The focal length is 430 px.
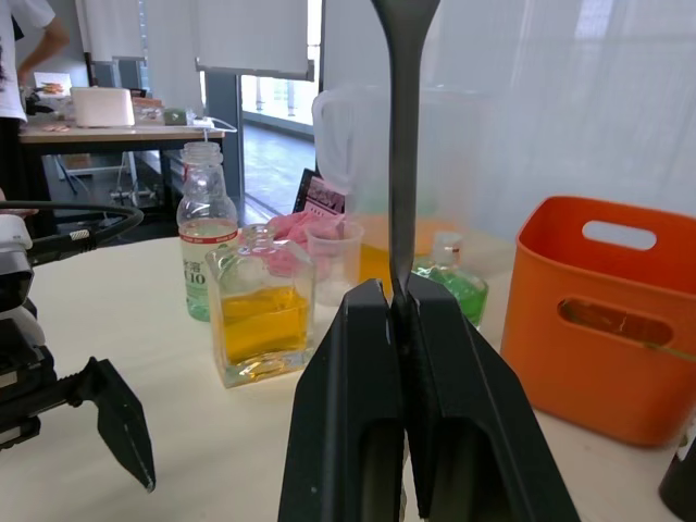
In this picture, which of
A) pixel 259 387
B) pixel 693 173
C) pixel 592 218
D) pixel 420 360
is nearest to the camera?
pixel 420 360

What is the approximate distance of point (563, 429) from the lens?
1.201 ft

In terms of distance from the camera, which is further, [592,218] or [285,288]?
[592,218]

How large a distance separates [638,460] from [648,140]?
532 millimetres

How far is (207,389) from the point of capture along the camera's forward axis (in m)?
0.39

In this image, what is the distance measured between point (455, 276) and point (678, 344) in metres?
0.19

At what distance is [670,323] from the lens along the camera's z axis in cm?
29.8

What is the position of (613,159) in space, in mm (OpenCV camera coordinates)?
(448, -166, 707)

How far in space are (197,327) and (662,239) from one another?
0.53 metres

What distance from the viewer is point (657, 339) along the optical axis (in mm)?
317

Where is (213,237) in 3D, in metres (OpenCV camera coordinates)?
(-0.142, -0.022, 0.456)

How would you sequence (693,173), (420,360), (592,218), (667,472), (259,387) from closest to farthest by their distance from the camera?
(420,360), (667,472), (259,387), (592,218), (693,173)

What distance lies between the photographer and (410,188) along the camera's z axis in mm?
76

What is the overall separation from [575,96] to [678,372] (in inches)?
23.14

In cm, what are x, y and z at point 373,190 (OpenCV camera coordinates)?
(3.4, -8.5, 54.3)

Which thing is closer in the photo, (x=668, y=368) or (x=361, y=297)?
(x=361, y=297)

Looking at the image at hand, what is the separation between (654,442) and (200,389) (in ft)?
1.28

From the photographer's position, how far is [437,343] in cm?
6.7

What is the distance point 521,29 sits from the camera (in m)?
0.79

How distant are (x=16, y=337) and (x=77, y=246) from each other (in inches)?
2.08

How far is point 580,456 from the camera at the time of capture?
34.0cm

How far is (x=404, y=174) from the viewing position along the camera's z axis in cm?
7.5

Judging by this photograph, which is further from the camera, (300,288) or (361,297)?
(300,288)
